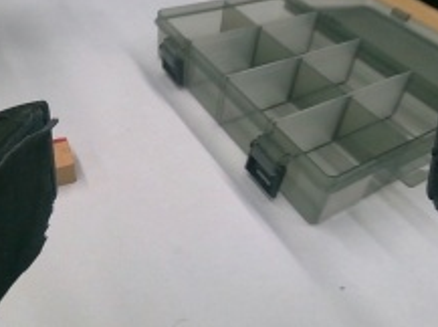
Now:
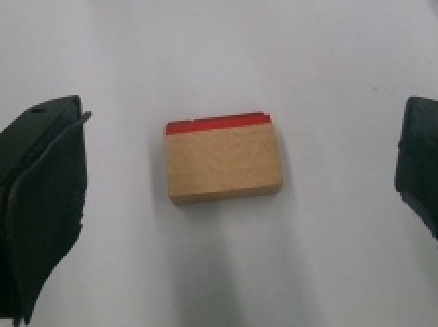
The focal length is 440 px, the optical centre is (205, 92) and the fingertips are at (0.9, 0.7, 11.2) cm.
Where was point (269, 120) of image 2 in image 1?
[67, 137]
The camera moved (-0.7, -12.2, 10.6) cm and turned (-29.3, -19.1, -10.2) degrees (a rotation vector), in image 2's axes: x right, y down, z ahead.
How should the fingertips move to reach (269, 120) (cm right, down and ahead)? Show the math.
Match in image 1: (67, 137)
Lens distortion: small
With the camera's turn undone = (67, 137) rotated by (29.3, 19.1, 10.2) degrees = (230, -110)
Shift in y = -110 - 120 = -230 px
Pixels from centre = -110 - 92 = -202 px
Depth = (focal length * move down - pixels from centre * move ahead) / shift = (440 * (-12.2) - (-202) * 10.6) / (-230) = (-5368 - (-2141.2)) / (-230) = -3226.8 / (-230) = 14.0 cm
Right of the camera = (x - centre x) * depth / focal length = (269 - 205) * 14.0 / 440 = 2.0 cm
Down from the camera = (y - centre y) * depth / focal length = (120 - 92) * 14.0 / 440 = 0.9 cm
Offset = (right, down, depth) - fingertips = (2.0, 0.9, 14.0) - (0.9, 0.7, 11.2) = (1.1, 0.2, 2.8) cm
Between the fingers? no
